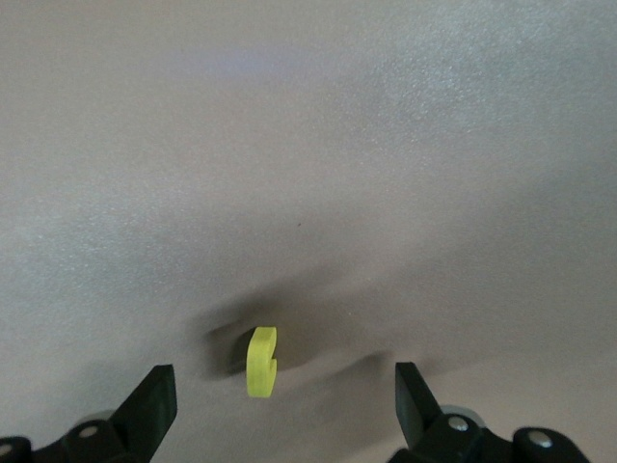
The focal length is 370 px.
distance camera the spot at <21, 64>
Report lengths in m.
approx. 0.146 metres
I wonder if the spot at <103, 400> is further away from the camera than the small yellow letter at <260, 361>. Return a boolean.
true
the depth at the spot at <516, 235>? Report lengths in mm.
approx. 151 millimetres
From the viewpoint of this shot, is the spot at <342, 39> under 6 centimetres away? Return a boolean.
false
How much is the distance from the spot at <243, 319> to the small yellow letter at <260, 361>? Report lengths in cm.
approx. 2.7 centimetres
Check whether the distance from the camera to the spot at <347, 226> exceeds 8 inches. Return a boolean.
false
